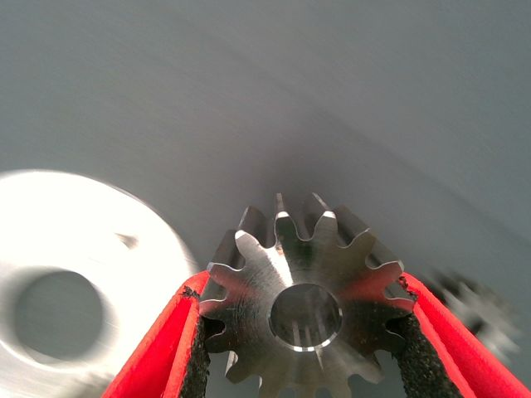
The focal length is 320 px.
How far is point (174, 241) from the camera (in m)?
0.163
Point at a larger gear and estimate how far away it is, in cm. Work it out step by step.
Location: (292, 337)
Edge pixels: (202, 296), (406, 296)
Size in pixels = 406 - 202 = 204 px
Physical size ≈ 4.7 cm
Depth = focal length * physical size / size in pixels = 320 * 4.7 / 204 = 7.4 cm
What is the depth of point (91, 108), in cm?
15.6
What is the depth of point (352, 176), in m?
0.175
